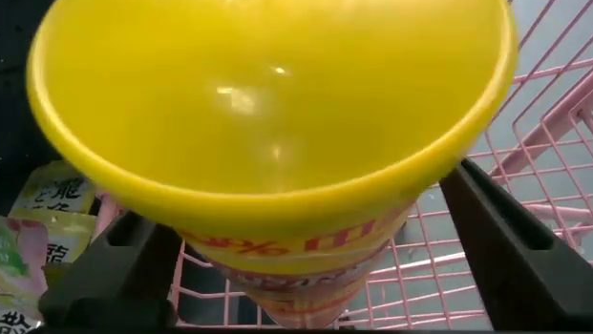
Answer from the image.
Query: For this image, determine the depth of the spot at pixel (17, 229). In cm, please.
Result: The spot at pixel (17, 229) sits about 17.9 centimetres away.
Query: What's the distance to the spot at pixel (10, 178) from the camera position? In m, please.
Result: 0.477 metres from the camera.
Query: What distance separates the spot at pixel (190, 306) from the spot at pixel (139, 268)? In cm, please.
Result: approx 28.1 centimetres
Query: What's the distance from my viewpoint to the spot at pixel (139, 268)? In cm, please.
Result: About 7.5 centimetres from the camera.
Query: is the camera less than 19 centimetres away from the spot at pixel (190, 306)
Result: no
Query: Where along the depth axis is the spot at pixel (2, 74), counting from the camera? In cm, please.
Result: 31.7 centimetres.
